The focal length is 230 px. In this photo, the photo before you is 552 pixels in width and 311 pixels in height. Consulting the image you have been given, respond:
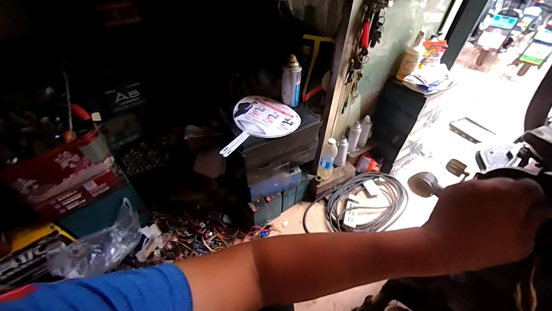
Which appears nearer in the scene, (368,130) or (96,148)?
(96,148)

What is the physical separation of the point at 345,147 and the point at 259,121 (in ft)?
1.681

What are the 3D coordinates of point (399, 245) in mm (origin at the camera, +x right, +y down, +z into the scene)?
(143, 104, 272)

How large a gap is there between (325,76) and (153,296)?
83.8 cm

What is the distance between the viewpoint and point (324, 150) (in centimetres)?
103.5

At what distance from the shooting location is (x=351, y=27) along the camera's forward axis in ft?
2.424

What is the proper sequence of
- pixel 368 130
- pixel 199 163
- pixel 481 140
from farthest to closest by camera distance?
pixel 481 140, pixel 368 130, pixel 199 163

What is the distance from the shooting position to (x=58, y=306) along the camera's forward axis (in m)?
0.172

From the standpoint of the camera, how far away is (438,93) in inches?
40.36

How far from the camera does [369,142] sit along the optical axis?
4.022ft

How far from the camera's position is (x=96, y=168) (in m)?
0.669

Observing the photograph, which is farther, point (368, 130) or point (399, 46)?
point (368, 130)

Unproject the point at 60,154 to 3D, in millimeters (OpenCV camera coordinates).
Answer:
(-549, -1, 597)

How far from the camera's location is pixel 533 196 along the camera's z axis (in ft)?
0.822

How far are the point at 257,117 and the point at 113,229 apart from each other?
0.676 m

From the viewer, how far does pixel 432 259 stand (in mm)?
259

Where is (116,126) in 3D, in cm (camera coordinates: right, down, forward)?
(-69.1, -12.4, 101.7)

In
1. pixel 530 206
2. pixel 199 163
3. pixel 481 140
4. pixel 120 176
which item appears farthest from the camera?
pixel 481 140

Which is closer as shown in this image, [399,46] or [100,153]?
[100,153]

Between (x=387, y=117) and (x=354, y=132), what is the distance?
0.212m

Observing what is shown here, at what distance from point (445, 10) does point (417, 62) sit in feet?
0.917

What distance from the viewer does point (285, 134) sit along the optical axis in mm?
766

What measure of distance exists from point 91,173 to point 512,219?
2.891 ft
